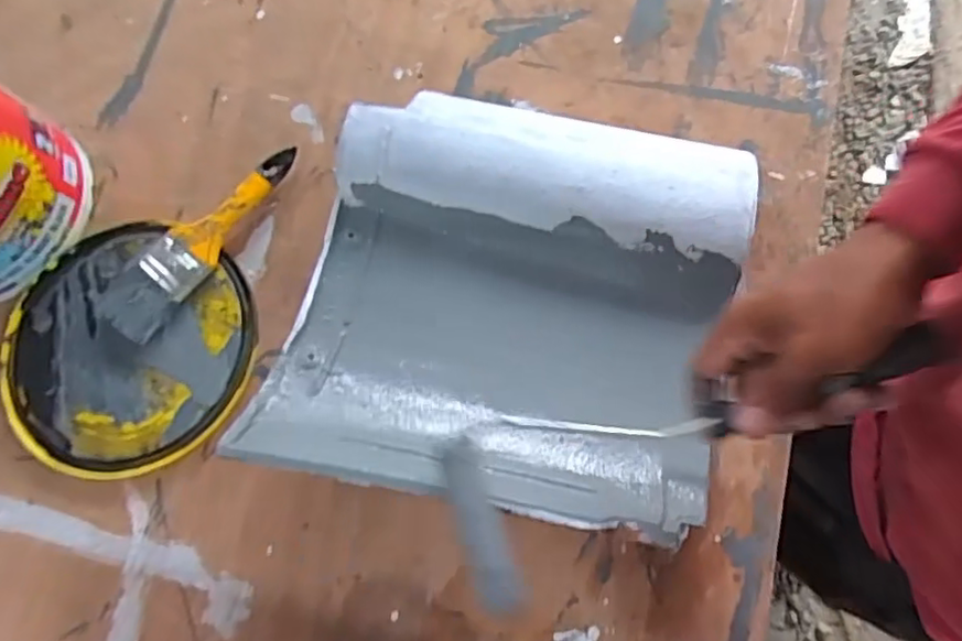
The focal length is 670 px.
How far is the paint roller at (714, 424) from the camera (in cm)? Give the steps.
Opposite edges: (475, 590), (928, 322)
Real span parallel to the image plane ~ 29.9 cm
Span in pixels = sqrt((928 - 475)**2 + (590 - 322)**2) = 526 px
Depth = focal length * real span / span in pixels = 670 * 29.9 / 526 = 38.1 cm
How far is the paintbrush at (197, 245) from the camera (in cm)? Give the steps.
Opposite edges: (289, 147), (118, 334)
Real span parallel to the image plane ~ 20.4 cm
Span in pixels = sqrt((289 - 118)**2 + (334 - 147)**2) = 253 px
Depth = focal length * real span / span in pixels = 670 * 20.4 / 253 = 54.0 cm
